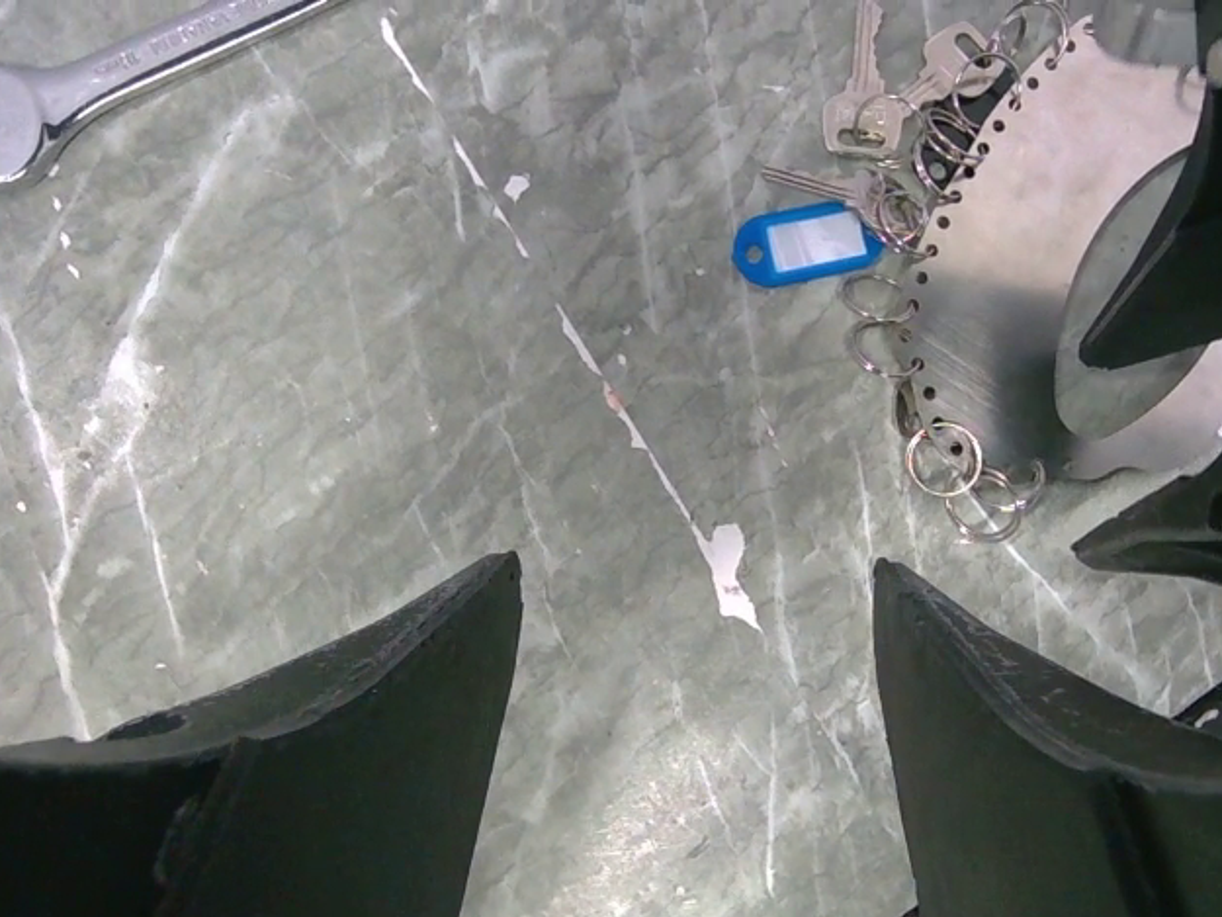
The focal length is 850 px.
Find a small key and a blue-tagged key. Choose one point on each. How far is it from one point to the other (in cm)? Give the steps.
Small key: pixel (955, 43), depth ≈ 27.5 cm
Blue-tagged key: pixel (798, 245), depth ≈ 26.3 cm
Offset across the image ≈ 8.7 cm
Depth offset = 27.5 - 26.3 = 1.2 cm
Distance = √(offset across the image² + depth offset²) = √(8.7² + 1.2²) = 8.8 cm
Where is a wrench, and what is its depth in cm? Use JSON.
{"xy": [40, 102], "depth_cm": 23.4}
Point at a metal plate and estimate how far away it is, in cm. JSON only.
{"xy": [1103, 118], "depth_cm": 28.2}
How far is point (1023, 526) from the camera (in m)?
0.273
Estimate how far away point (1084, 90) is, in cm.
28.1
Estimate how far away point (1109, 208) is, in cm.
28.1
